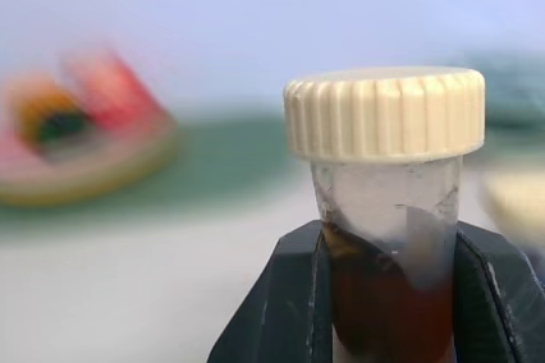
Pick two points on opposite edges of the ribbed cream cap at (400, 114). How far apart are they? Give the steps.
Physical span ≈ 3.0 cm
Endpoints: (286, 118), (484, 112)
Span in the image = √((484 - 286)² + (118 - 112)²) = 198 px
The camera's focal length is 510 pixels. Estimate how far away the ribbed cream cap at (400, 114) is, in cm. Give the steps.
Distance = focal length × physical span / span in the image = 510 × 3.0 / 198 = 7.7 cm
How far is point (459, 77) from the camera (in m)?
0.07
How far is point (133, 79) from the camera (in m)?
0.53
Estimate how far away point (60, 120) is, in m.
0.46
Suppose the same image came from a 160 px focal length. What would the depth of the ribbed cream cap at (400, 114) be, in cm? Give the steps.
Distance = focal length × physical span / span in the image = 160 × 3.0 / 198 = 2.4 cm
